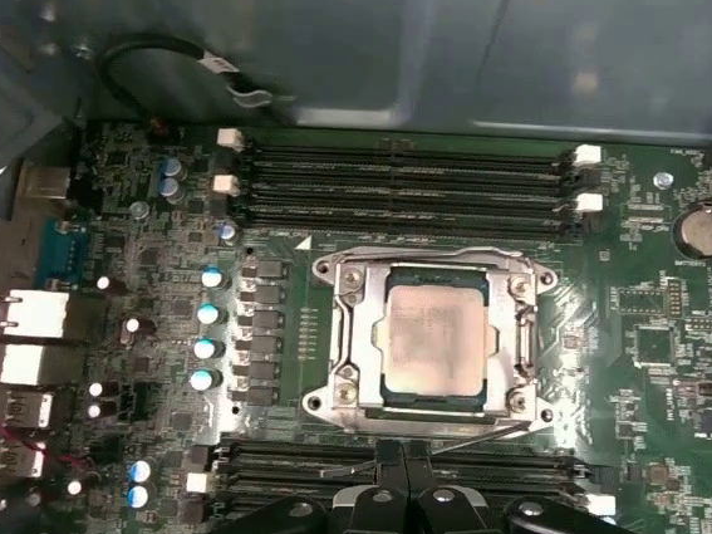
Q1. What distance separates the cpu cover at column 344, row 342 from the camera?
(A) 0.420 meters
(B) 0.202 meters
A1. B

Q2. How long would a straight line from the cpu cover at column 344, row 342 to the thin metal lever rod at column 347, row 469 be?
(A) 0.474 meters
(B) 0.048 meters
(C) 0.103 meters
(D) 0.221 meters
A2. B

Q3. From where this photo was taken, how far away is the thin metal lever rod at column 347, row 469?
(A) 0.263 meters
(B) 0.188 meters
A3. B

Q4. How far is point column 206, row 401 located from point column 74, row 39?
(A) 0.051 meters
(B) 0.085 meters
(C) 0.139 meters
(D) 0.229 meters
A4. C

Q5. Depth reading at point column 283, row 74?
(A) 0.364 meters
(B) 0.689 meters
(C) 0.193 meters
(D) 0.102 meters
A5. C

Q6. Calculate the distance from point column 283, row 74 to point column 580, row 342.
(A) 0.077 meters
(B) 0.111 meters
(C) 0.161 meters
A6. C

